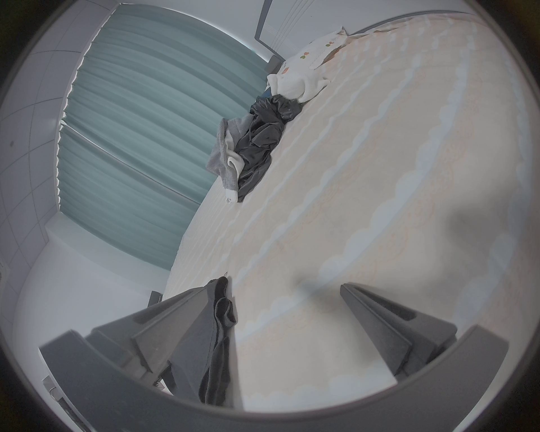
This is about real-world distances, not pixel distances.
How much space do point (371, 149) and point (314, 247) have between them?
0.357 ft

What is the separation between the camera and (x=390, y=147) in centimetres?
9.7

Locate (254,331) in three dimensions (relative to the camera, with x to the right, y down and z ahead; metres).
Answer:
(-0.016, 0.119, 0.127)

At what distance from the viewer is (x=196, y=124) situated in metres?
1.214

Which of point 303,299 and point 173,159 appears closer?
point 303,299

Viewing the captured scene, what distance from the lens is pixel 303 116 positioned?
288 mm

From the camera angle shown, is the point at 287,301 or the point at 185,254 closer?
the point at 287,301

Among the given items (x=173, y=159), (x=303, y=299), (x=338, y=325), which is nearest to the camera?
(x=338, y=325)

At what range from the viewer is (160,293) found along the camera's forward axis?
1.900m

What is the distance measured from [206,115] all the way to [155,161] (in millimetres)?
765

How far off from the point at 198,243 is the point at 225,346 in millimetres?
495

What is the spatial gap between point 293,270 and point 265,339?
0.240 ft

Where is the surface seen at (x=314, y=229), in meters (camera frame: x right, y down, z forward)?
(0.042, 0.012, 0.133)

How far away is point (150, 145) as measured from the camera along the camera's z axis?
1194mm

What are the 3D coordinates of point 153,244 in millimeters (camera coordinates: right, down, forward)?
(-1836, 440, 1905)

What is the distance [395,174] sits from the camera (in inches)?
3.47

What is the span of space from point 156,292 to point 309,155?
2.881 m

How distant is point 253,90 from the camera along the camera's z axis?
1147 millimetres

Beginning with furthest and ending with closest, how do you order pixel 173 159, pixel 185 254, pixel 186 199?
1. pixel 186 199
2. pixel 173 159
3. pixel 185 254

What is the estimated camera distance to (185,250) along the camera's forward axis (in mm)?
835

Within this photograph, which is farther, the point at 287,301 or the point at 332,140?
the point at 332,140

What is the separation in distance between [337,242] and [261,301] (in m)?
0.100

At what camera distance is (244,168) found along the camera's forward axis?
326mm
